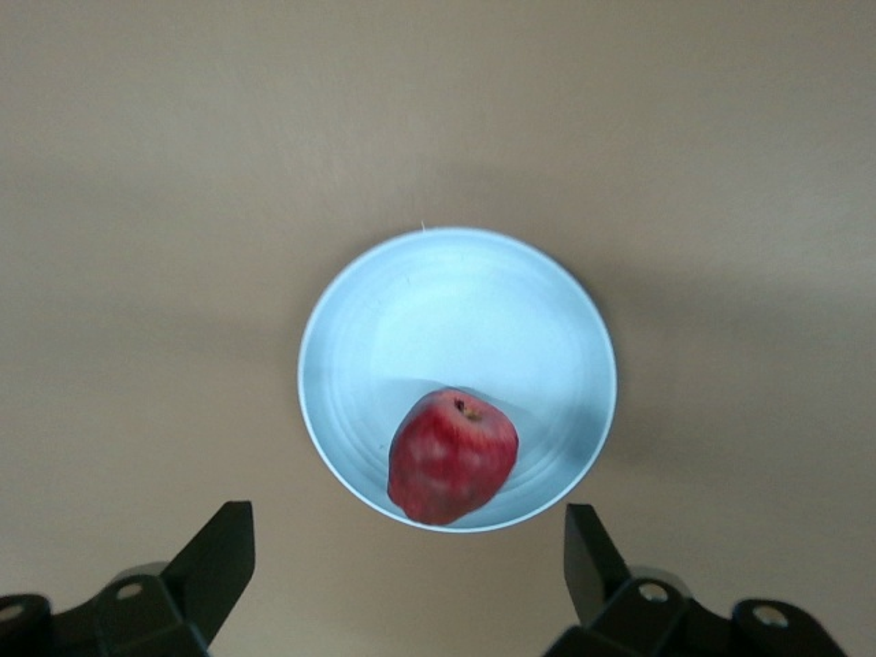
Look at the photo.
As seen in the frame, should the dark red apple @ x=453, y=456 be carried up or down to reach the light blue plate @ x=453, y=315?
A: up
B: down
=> A: up
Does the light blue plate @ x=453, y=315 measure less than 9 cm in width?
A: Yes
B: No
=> B: No
